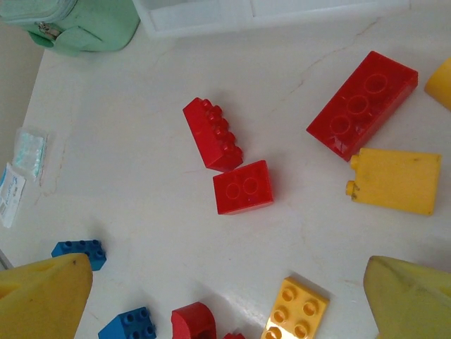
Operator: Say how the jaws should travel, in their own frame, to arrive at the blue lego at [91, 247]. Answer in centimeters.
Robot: It's 16 centimeters left, 16 centimeters down and 18 centimeters forward in the gripper's frame.
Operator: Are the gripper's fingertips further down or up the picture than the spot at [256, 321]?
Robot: In the picture, the gripper's fingertips appear further up.
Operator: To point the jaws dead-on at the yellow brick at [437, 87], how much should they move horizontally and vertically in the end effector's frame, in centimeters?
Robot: Go 12 centimeters right and 4 centimeters up.
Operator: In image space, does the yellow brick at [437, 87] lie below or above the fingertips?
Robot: In the picture, the yellow brick at [437, 87] is above the fingertips.
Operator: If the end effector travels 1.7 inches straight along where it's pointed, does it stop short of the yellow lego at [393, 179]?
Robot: Yes.
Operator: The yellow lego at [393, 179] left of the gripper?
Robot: No.
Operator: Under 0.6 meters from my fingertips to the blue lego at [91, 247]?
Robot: Yes.
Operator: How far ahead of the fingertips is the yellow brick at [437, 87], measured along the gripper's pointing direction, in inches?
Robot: 4 inches.
